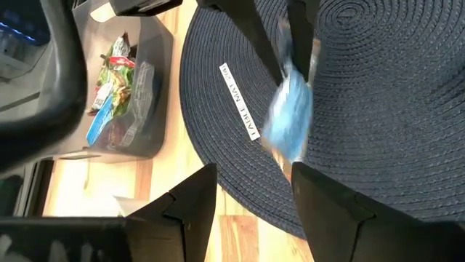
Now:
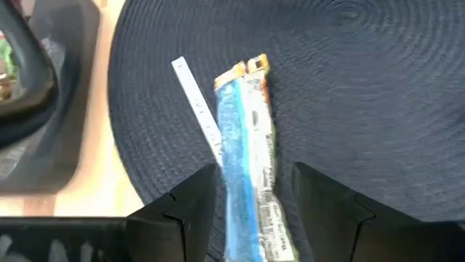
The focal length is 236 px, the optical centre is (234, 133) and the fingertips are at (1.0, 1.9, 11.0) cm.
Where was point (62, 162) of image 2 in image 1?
[155, 138]
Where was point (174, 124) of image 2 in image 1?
[221, 110]
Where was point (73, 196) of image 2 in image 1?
[162, 160]
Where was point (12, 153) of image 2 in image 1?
[130, 131]
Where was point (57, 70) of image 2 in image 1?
[150, 81]
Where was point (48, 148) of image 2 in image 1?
[147, 128]
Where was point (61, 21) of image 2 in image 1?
[152, 49]
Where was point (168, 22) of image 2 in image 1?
[217, 38]
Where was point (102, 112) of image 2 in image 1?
[177, 104]
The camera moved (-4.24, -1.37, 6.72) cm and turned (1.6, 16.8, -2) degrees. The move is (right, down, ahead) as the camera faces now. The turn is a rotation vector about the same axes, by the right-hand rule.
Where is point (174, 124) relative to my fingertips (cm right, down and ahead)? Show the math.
In image 1: (221, 110)
Lens distortion: small
Corrected for the turn = (221, 110) rotated by (-1.6, -16.8, 2) degrees = (149, 114)
Parallax in x = 149 - 174 = -25 px
Pixels from centre = 149 - 234 = -85 px
Depth = (focal length * move right - pixels from centre * move ahead) / parallax = (236 * (-4.24) - (-85) * 6.72) / (-25) = (-1000.64 - (-571.2)) / (-25) = -429.44 / (-25) = 17.2 cm
Right of the camera = (x - centre x) * depth / focal length = (174 - 234) * 17.2 / 236 = -4.4 cm
Down from the camera = (y - centre y) * depth / focal length = (124 - 133) * 17.2 / 236 = -0.7 cm
Offset = (right, down, depth) - fingertips = (-4.4, -0.7, 17.2) - (1.0, 1.9, 11.0) = (-5.4, -2.6, 6.2) cm
Between the fingers? no
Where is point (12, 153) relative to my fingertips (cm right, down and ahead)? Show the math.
In image 1: (130, 131)
Lens distortion: small, but there's too little parallax to triangulate reliably
Estimated depth: about 12.7 cm
Right of the camera: about -12.1 cm
Down from the camera: about 1.1 cm
Offset = (right, down, depth) - fingertips = (-12.1, 1.1, 12.7) - (1.0, 1.9, 11.0) = (-13.1, -0.8, 1.7) cm
Between the fingers? no
